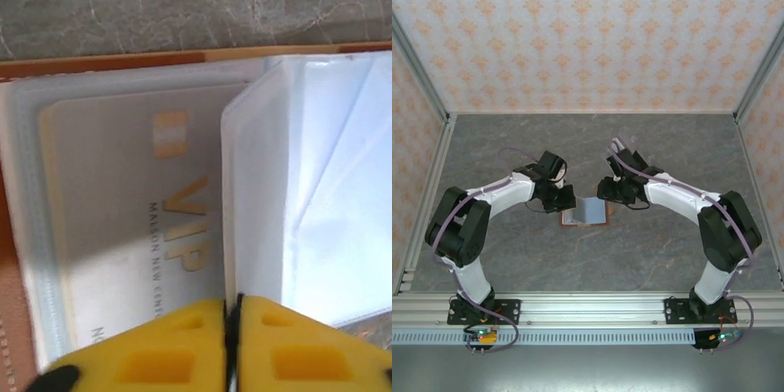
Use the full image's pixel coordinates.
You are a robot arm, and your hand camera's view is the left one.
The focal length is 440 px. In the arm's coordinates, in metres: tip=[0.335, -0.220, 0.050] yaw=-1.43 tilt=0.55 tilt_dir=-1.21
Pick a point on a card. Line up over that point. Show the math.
Card: at (124, 211)
Going straight down, the gripper lands at: (179, 259)
Gap right in the image ≈ -0.013 m
Gap up in the image ≈ 0.017 m
Image right, in the arm's axes = (cos(yaw), sin(yaw)) = (cos(-1.43), sin(-1.43)) = (0.140, -0.990)
Image up, in the arm's axes = (-sin(yaw), cos(yaw)) = (0.990, 0.140)
Move = gap right × image right + gap up × image up = -0.013 × (0.140, -0.990) + 0.017 × (0.990, 0.140) = (0.015, 0.015) m
Goal = tip + move = (0.335, -0.220) + (0.015, 0.015) = (0.350, -0.205) m
Distance to move = √(0.015² + 0.015²) = 0.021 m
Lined up before the move (within 0.02 m)? 0.021 ≥ 0.02, so no
